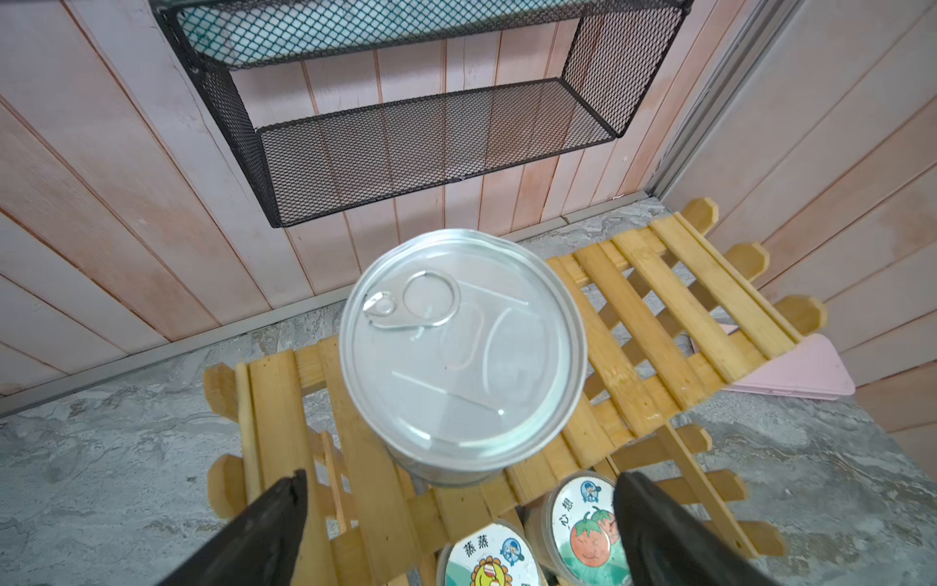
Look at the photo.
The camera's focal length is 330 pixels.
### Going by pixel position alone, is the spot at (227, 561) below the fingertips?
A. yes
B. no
A. yes

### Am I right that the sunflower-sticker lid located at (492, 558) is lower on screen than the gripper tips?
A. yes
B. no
A. yes

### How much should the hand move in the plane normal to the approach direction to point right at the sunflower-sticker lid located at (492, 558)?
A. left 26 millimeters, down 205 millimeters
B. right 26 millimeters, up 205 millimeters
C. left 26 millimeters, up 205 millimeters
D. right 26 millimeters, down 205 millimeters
D. right 26 millimeters, down 205 millimeters

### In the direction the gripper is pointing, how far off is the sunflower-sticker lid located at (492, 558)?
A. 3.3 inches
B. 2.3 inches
A. 3.3 inches

